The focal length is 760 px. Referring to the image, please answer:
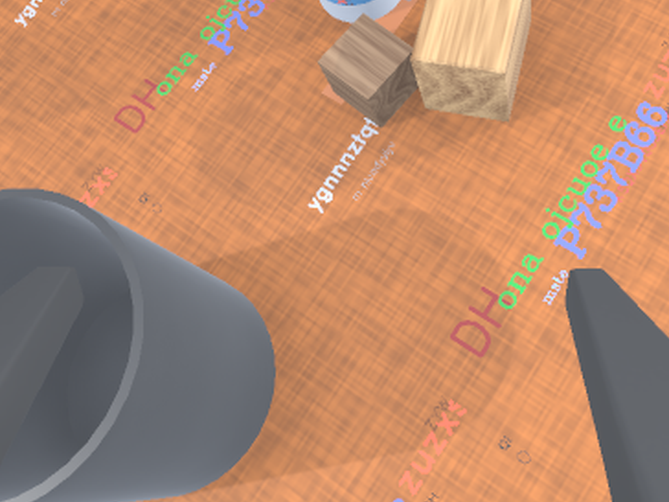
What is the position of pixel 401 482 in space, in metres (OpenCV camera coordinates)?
(0.026, 0.087, 0.294)

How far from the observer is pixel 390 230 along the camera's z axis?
320mm

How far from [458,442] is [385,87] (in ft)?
0.470

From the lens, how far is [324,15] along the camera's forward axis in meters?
0.355

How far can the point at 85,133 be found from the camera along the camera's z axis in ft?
1.211

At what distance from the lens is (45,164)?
1.213 feet

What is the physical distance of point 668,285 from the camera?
11.28 inches

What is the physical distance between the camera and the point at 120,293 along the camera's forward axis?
0.336 m

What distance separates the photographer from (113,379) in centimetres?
32.9

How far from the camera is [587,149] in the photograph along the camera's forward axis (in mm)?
308

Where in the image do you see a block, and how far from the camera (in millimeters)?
[473, 34], 283 millimeters

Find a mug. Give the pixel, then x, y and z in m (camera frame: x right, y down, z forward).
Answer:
(170, 383), at (-0.046, 0.037, 0.230)

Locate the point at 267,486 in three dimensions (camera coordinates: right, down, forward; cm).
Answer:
(-2.5, 9.0, 30.7)
